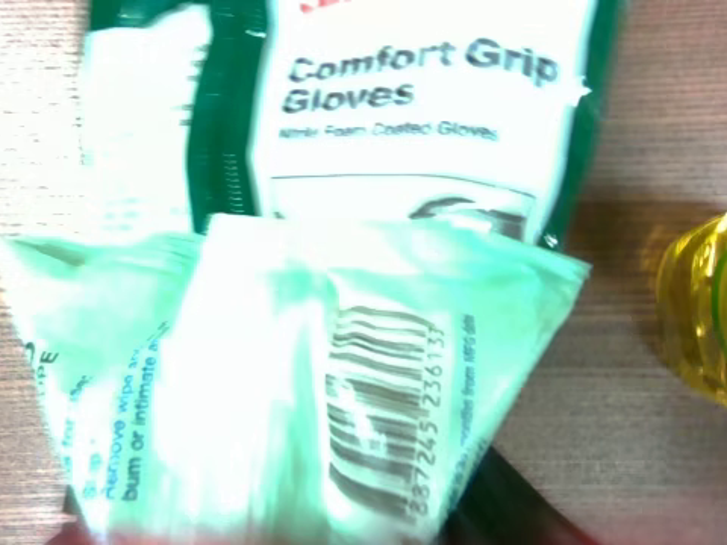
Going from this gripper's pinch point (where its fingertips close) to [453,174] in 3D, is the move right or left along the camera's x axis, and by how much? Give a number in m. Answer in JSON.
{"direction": "right", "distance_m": 0.031}

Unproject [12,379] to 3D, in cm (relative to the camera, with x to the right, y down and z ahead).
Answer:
(-11.6, 3.5, 15.4)

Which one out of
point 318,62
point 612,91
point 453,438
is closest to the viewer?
point 453,438

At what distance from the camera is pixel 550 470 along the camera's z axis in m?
0.17

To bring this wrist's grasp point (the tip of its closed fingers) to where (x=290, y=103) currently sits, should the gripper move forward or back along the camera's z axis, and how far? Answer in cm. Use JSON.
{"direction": "forward", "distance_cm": 3.7}

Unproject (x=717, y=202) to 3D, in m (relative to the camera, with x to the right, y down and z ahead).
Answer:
(0.109, -0.022, 0.159)

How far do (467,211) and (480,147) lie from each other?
1.7 cm

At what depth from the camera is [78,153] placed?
0.477 ft

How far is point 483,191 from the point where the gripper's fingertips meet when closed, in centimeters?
7.7

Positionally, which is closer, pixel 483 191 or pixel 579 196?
pixel 483 191

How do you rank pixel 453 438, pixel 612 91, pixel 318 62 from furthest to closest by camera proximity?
pixel 612 91 → pixel 318 62 → pixel 453 438

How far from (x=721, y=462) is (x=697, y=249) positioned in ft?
0.25

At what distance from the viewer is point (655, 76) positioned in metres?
0.16

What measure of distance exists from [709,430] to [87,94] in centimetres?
22.4

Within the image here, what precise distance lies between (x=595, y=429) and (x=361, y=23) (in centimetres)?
14.5

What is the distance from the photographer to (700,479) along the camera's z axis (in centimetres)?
16.8

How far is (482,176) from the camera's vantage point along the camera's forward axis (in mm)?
132

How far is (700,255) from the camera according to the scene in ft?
0.47

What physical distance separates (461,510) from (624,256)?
4.85 inches

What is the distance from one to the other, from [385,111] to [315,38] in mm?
28

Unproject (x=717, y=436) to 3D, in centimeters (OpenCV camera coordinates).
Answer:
(11.5, 5.4, 16.7)

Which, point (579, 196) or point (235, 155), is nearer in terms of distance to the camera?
point (235, 155)

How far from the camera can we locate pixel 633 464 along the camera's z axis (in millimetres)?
167

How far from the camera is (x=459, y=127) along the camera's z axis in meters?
0.13

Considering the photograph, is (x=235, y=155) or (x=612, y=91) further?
(x=612, y=91)

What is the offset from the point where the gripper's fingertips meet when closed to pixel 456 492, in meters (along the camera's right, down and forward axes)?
(0.020, -0.004, -0.028)

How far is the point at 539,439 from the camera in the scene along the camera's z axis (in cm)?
16.4
